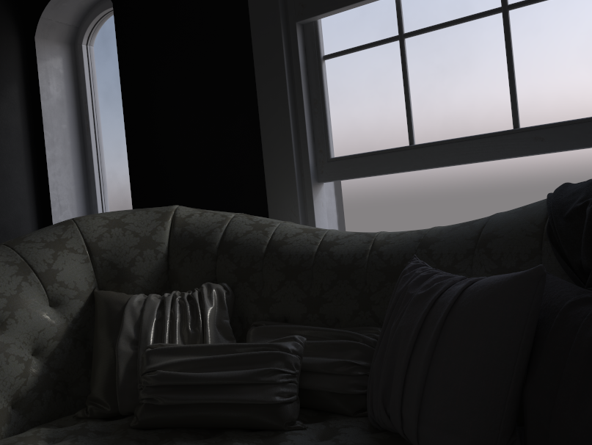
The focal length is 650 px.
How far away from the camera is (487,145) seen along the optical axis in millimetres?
2470

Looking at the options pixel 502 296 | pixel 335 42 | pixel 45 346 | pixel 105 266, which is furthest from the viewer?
pixel 335 42

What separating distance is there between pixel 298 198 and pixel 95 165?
83.9 inches

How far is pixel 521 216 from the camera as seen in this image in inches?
74.0

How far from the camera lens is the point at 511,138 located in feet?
7.92

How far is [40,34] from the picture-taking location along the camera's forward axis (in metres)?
4.31

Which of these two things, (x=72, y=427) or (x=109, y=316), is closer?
(x=72, y=427)

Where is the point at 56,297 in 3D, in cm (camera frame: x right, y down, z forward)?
(-86, 27, 232)

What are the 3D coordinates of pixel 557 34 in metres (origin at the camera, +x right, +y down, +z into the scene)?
(0.93, -0.67, 2.32)

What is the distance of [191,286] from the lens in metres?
2.46

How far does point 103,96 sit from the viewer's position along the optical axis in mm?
4431

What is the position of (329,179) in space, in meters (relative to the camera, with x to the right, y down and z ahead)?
(0.15, -0.19, 2.91)

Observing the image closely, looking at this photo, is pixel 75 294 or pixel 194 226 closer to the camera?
pixel 75 294

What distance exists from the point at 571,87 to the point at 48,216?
3.34 metres

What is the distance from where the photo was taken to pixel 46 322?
7.43 feet

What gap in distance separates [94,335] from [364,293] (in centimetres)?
95

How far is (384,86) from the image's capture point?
2.74m

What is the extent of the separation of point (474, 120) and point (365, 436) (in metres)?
1.36

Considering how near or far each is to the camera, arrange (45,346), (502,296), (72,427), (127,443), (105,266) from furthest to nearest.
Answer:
(105,266), (45,346), (72,427), (127,443), (502,296)

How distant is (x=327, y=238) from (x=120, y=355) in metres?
0.81

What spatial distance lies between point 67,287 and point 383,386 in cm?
127

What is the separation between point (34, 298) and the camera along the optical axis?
226cm

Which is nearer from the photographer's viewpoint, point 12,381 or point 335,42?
point 12,381
